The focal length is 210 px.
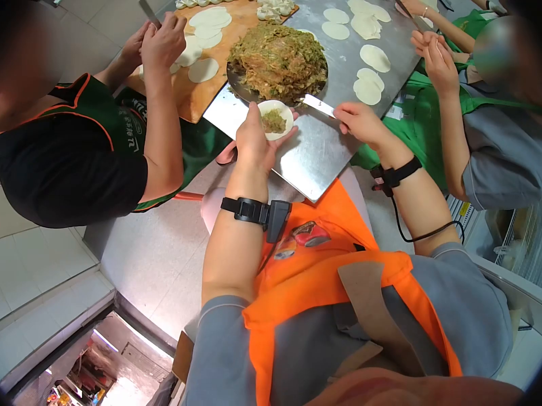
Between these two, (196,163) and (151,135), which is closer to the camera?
(151,135)

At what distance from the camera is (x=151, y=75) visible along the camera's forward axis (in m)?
0.295

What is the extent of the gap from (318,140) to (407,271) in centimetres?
33.8

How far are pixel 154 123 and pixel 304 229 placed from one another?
43.0 cm

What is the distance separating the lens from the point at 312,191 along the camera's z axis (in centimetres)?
47.4

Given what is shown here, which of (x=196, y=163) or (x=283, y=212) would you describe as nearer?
(x=283, y=212)

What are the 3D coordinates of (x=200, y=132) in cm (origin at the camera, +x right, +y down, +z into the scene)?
(-18.3, -18.5, 50.0)

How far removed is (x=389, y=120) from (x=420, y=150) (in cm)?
12.8

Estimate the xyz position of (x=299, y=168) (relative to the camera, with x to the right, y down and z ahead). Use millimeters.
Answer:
(64, -77, 464)

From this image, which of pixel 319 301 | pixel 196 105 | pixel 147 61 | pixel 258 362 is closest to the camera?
pixel 258 362

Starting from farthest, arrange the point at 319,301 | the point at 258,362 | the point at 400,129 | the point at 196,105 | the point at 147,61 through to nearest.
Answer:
the point at 400,129, the point at 196,105, the point at 147,61, the point at 319,301, the point at 258,362

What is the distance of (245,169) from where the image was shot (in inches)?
12.82

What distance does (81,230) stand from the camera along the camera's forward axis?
116.2 centimetres

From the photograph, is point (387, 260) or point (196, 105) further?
point (196, 105)

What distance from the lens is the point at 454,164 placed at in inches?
11.95

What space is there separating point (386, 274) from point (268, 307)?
0.160 m

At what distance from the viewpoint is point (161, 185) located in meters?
0.368

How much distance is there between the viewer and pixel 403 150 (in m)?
0.312

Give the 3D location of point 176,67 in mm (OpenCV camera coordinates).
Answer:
(-242, -359, 418)

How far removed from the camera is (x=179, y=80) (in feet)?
1.396

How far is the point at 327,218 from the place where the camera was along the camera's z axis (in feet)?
1.797

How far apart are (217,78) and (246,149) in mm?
259

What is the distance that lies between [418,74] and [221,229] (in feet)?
2.530
